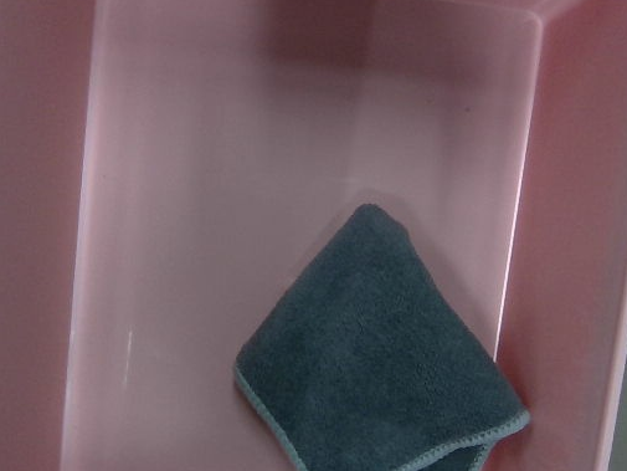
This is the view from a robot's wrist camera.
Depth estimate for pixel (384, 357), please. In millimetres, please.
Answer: 261 mm.
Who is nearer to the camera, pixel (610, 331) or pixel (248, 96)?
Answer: Pixel (610, 331).
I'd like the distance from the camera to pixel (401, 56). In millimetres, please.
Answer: 287 mm.
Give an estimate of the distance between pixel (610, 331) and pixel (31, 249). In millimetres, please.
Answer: 238 mm.
